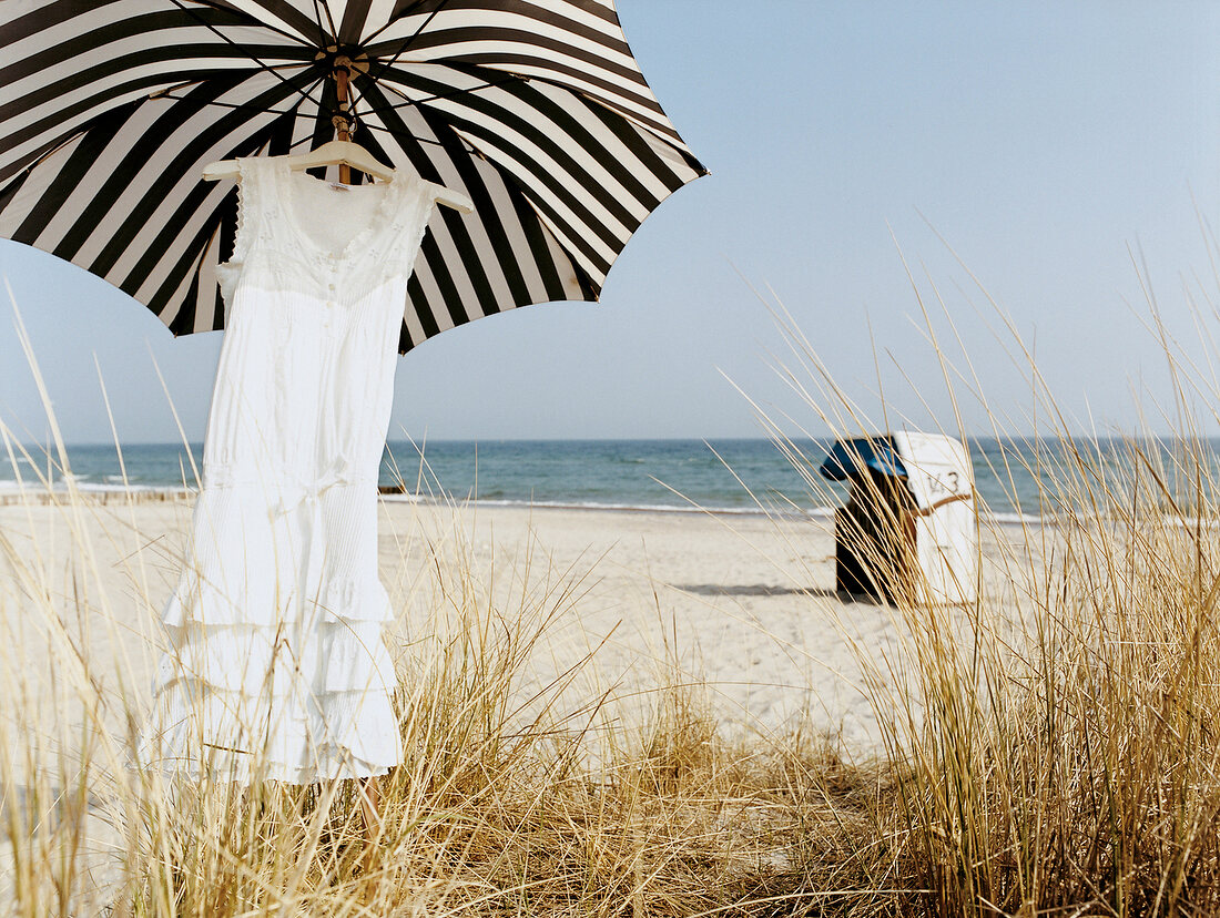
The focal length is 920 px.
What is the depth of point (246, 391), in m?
1.38
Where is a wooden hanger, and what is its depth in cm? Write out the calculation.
Position in the image: (341, 157)
Endpoints: (204, 167), (473, 204)
Apparent size = √((473 − 204)² + (204 − 167)²) = 272 px
Physical size ≈ 43.6 cm
Distance = focal length × physical size / apparent size = 920 × 43.6 / 272 = 147.5 cm
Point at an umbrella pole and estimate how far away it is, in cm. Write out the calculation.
Position in the image: (344, 113)
Endpoints: (341, 58), (345, 184)
Apparent size = √((345 − 341)² + (184 − 58)²) = 126 px
Physical size ≈ 21.4 cm
Distance = focal length × physical size / apparent size = 920 × 21.4 / 126 = 156.3 cm
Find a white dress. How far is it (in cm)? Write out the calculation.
Position in the image: (295, 493)
Endpoints: (261, 776), (329, 186)
Apparent size = √((329 − 261)² + (776 − 186)²) = 594 px
Physical size ≈ 88.9 cm
Distance = focal length × physical size / apparent size = 920 × 88.9 / 594 = 137.7 cm
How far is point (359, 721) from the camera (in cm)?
134.7
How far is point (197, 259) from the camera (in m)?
2.03
